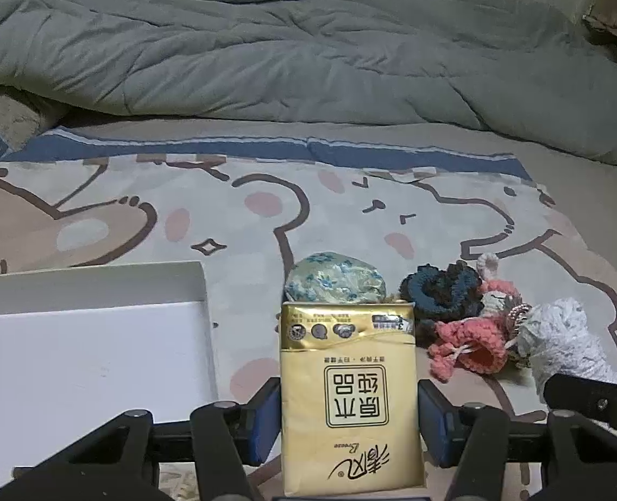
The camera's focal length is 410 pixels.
sensor-to-white yarn at (564, 342) distance: 7.0 inches
front-most of the yellow tissue pack at (349, 386), the grey duvet at (270, 44): The yellow tissue pack
the white open box at (64, 359) z-depth: 11.6 inches
point (424, 418) range from camera: 4.8 inches
range to the floral pouch at (335, 280): 14.8 inches
measured depth of point (507, 203): 22.3 inches
point (432, 80) distance to camera: 28.6 inches
camera depth of point (48, 166): 17.7 inches
